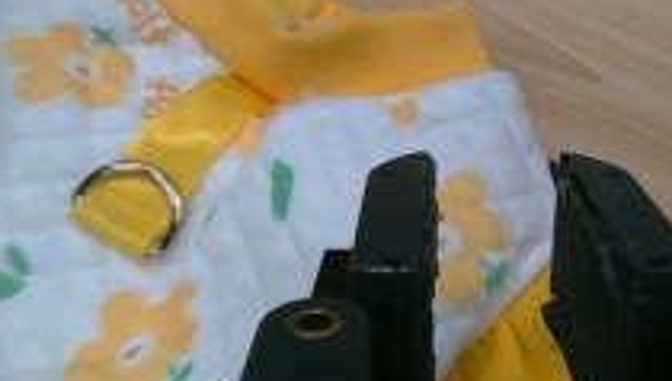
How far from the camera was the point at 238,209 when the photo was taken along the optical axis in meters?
0.161

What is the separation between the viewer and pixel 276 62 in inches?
7.03

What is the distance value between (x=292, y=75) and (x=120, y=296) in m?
0.065

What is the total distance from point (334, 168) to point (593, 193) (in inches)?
2.97

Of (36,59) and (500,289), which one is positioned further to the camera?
(36,59)

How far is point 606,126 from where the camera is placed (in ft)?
0.608

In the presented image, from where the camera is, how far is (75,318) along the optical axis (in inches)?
6.39

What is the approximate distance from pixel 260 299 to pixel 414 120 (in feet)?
0.172

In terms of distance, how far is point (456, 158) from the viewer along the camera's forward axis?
15.4 centimetres

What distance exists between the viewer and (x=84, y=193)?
170 mm

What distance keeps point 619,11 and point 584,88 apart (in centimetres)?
3.7

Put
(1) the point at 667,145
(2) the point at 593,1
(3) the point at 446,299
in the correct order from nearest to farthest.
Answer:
1. (3) the point at 446,299
2. (1) the point at 667,145
3. (2) the point at 593,1

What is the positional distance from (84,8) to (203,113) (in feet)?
0.155

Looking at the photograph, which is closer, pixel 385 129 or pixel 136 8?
pixel 385 129

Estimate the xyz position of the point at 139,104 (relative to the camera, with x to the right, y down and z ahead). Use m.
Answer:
(-0.048, -0.022, 0.182)

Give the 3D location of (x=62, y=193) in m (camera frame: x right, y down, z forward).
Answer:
(-0.063, 0.001, 0.172)

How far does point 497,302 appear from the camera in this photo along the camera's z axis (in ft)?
0.467

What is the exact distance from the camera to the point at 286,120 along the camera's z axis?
16.5cm

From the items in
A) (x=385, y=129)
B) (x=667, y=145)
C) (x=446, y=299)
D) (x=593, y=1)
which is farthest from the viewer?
(x=593, y=1)

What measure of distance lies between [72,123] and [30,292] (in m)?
0.042

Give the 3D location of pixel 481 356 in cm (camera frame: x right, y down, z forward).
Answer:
(3.0, 3.4, 14.1)

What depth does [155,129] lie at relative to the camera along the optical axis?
0.583 feet

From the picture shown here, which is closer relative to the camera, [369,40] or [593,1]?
[369,40]
